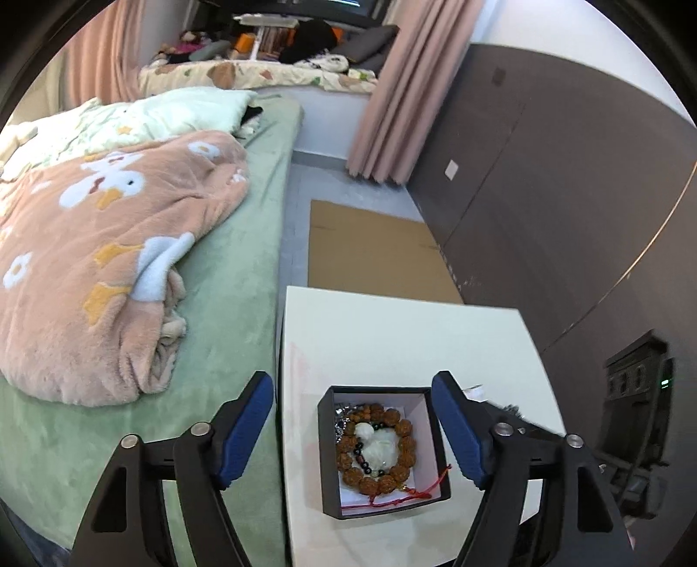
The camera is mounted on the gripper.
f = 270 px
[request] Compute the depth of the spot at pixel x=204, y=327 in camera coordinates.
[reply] 10.9 inches
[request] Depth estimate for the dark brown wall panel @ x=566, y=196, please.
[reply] 23.9 inches
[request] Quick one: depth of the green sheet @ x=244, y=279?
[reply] 13.3 inches
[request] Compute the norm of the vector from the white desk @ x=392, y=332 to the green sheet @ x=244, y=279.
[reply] 8.2 inches
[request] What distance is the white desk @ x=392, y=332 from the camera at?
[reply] 13.8 inches
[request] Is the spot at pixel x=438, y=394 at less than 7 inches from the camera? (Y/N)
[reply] Y
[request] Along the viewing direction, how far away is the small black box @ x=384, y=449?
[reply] 9.5 inches
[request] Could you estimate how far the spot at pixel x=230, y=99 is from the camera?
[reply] 22.4 inches
